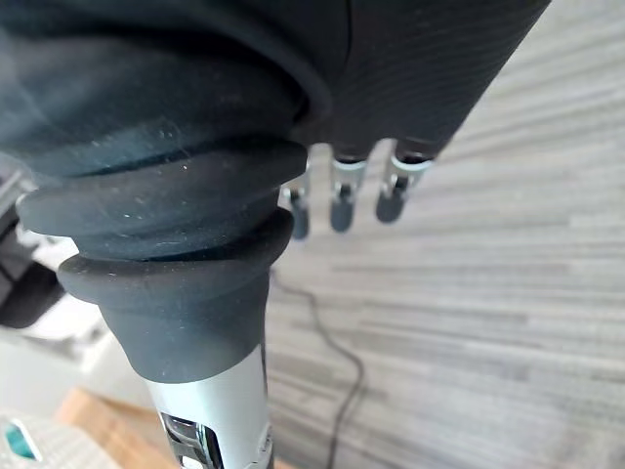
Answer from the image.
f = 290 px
Question: What's the additional depth of pixel column 620, row 450 compared with pixel column 268, row 255?
Answer: by 299 millimeters

Question: What's the additional depth of pixel column 420, row 304 compared with pixel column 120, row 94?
Answer: by 580 millimeters

Question: What's the additional depth of pixel column 537, row 300 compared with pixel column 229, row 313?
Answer: by 447 millimeters

Question: Give the depth of pixel column 520, row 444 relative to the camera.
Answer: About 428 millimeters.

Question: Roughly how far is pixel column 120, row 94 from pixel column 420, row 304 in the actual scene?
Answer: Approximately 655 millimeters.

Question: What's the length of the vector from pixel column 537, row 300 to pixel column 620, row 450?
Answer: It's about 225 millimeters.

